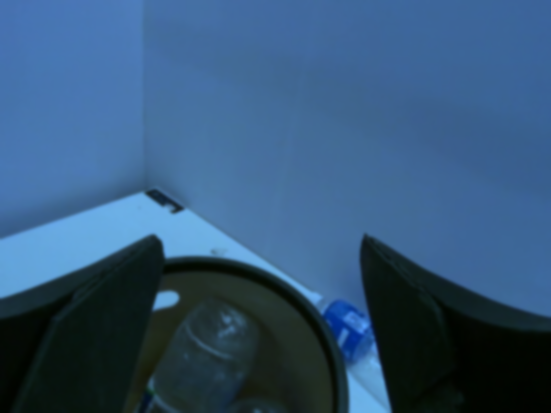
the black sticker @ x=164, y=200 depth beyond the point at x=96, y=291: 73.2 cm
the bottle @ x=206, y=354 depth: 28.0 cm
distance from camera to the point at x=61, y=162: 70.8 cm
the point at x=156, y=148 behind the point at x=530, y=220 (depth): 41.1 cm
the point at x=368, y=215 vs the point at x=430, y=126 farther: The point at x=368, y=215
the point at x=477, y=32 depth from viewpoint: 39.2 cm
